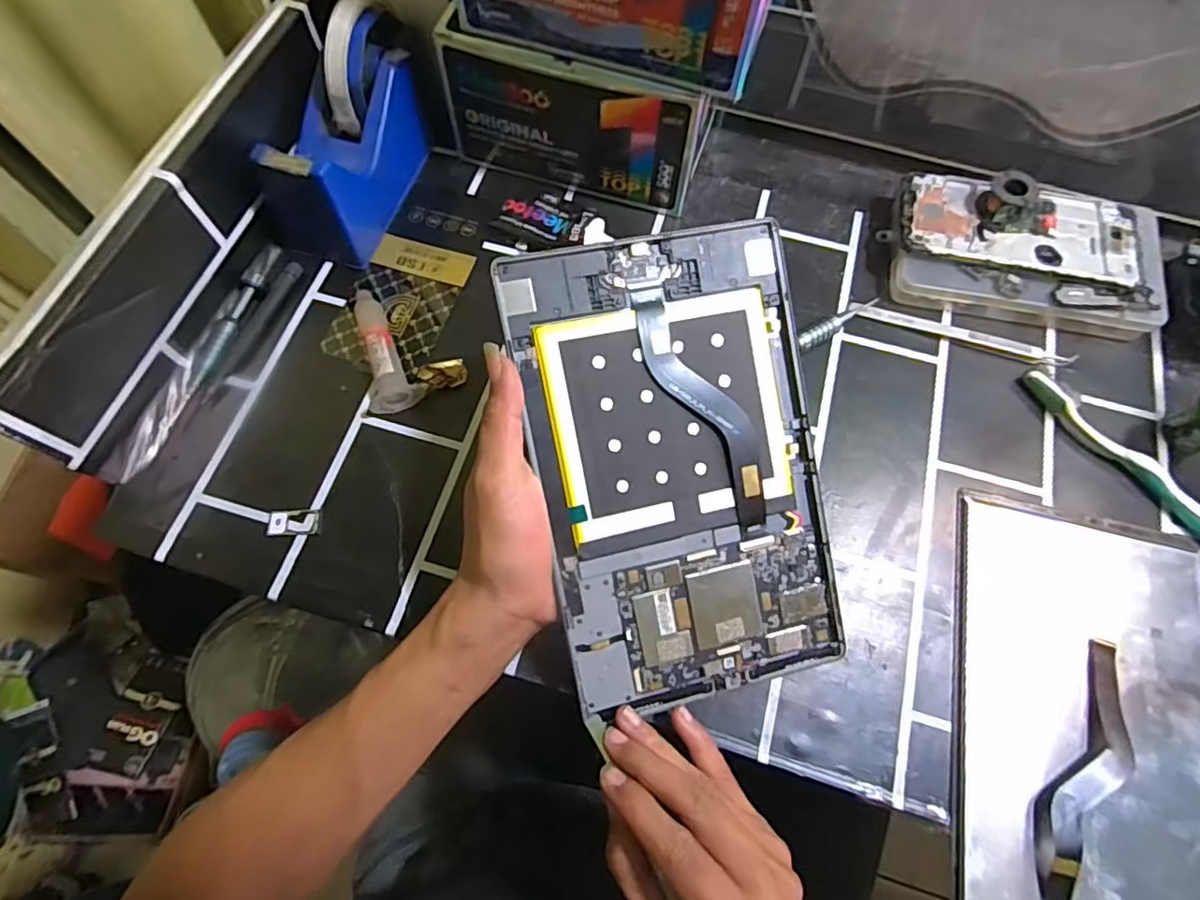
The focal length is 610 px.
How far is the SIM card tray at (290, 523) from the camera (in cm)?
35.4
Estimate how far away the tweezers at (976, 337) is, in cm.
41.3
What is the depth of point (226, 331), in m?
0.39
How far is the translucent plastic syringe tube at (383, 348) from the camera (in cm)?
39.2
